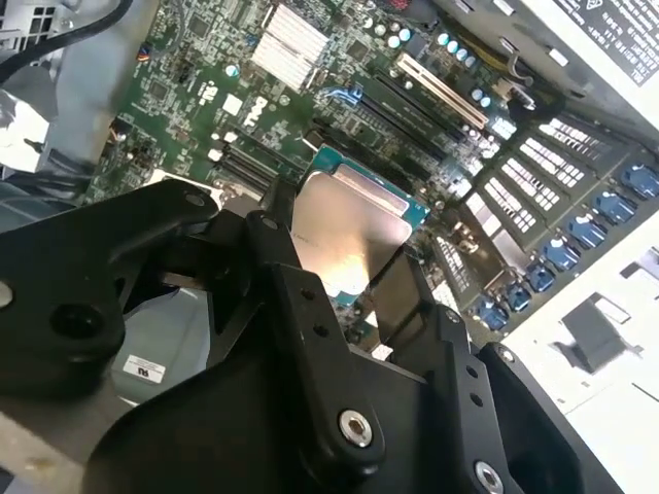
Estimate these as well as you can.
Estimate depth: the point at (440,409).
[1] 131 mm
[2] 82 mm
[3] 210 mm
2
From this vantage point, how far off is the point at (233,20)?
[1] 164 mm
[2] 295 mm
2
Seen from the camera, which is farther off, the point at (643,418) or the point at (289,398)?
[1] the point at (643,418)
[2] the point at (289,398)
1
Can you estimate how far the point at (440,409) is from the point at (322,89)?
[1] 285 mm
[2] 587 mm
1
distance camera the point at (322,89)
[1] 857 mm
[2] 523 mm
[3] 319 mm
[4] 195 mm
3
